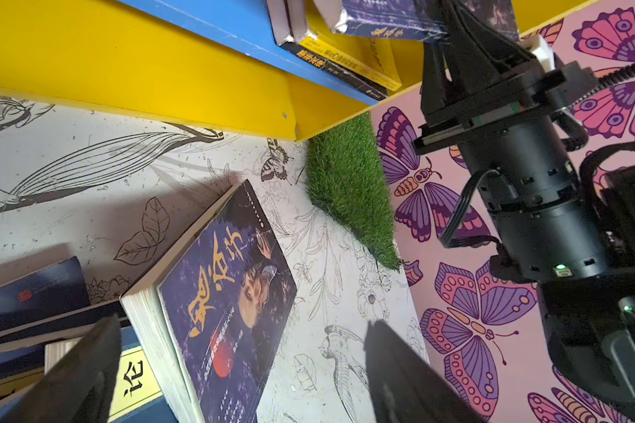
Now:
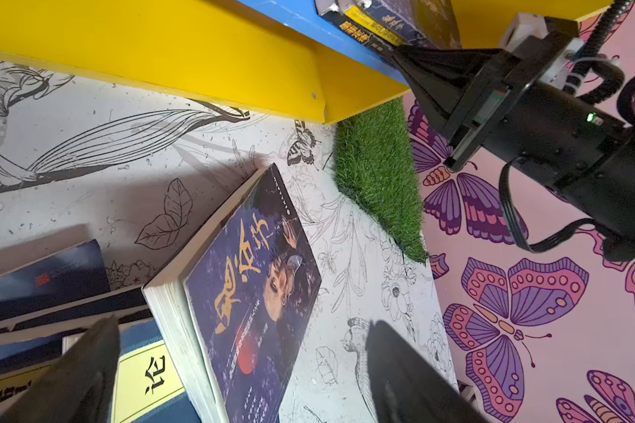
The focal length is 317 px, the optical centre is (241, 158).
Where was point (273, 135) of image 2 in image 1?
[246, 153]
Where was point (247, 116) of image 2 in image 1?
[221, 136]
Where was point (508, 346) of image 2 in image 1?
[481, 346]
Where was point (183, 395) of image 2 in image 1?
[161, 398]
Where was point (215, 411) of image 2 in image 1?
[191, 411]
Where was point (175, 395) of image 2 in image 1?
[153, 398]
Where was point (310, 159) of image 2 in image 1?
[283, 175]
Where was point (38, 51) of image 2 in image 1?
[19, 83]
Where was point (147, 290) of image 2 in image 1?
[124, 299]
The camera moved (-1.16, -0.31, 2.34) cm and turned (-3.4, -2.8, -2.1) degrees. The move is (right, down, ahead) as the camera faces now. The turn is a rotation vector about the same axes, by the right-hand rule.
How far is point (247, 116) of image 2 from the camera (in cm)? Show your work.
Same point in image 1: (221, 136)
Lens distortion: small
Corrected for the turn = (221, 136) rotated by (3.4, 2.8, 2.1) degrees = (238, 117)
Parallax in x = 238 - 247 = -9 px, too small to triangulate
Depth by eye ~ 37.7 cm
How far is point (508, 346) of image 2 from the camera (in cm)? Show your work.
Same point in image 1: (481, 346)
Lens distortion: small, but non-square pixels can throw off triangulation
Depth by eye ~ 56.7 cm
